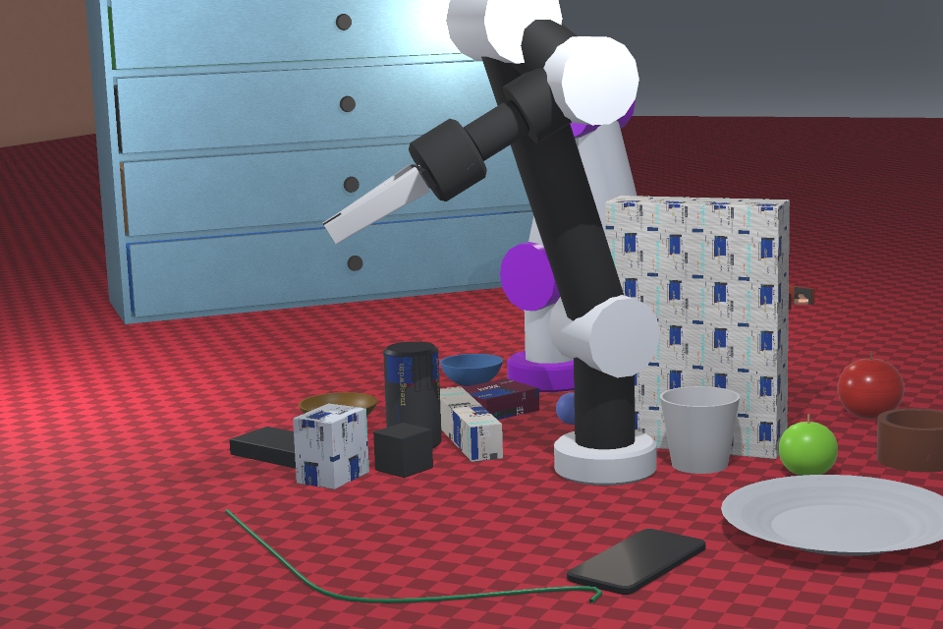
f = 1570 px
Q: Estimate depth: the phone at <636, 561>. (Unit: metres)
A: 1.5 m
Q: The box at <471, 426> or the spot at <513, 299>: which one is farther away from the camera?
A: the spot at <513, 299>
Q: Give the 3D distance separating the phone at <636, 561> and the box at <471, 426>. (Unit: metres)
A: 0.4 m
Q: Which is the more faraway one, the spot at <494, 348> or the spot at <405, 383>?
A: the spot at <494, 348>
